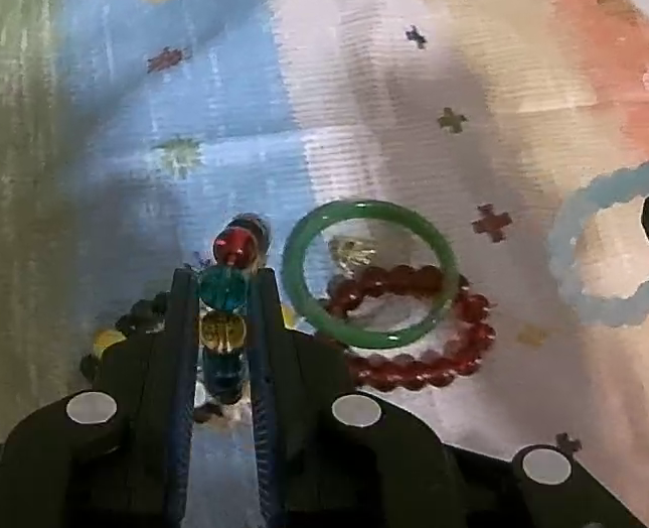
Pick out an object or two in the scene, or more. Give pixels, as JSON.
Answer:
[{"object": "multicoloured bracelet", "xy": [223, 294]}]

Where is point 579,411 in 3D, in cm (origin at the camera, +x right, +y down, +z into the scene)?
(12.0, 7.3, 27.0)

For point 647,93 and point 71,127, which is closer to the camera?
point 71,127

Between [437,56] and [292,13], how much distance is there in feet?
0.28

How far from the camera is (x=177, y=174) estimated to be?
0.27 meters

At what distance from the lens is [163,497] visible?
0.07 meters

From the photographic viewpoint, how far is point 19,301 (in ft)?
0.77

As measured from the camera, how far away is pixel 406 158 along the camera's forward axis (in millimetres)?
300

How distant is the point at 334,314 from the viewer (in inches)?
10.33

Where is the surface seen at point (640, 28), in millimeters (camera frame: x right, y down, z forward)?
(244, -160, 398)

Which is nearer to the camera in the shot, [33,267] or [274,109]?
[33,267]

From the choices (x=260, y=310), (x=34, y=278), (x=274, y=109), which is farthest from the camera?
(x=274, y=109)

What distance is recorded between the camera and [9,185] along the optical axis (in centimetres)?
25.1

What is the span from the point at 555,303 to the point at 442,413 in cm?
8.0

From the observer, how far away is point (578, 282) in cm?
29.4

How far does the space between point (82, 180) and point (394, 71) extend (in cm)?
17.1

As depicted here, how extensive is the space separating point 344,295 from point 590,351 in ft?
0.42

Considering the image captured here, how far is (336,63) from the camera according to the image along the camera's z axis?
31.1cm
